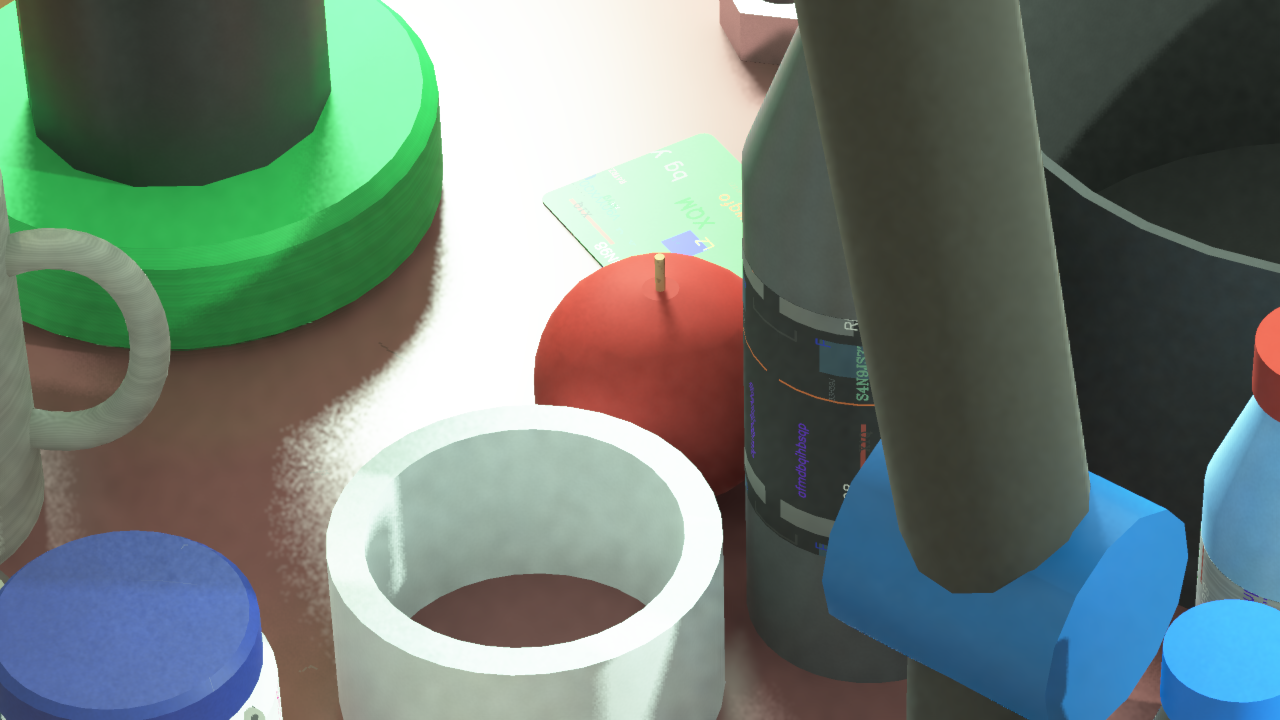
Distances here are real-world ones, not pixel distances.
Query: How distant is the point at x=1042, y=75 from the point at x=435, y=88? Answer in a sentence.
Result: I get 16.5 cm.
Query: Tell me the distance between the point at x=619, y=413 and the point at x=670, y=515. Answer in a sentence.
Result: That's roughly 3.5 cm.
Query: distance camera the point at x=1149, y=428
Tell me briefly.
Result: 116.8 cm, roughly.
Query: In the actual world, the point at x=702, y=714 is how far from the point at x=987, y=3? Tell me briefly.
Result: Around 31.1 cm.
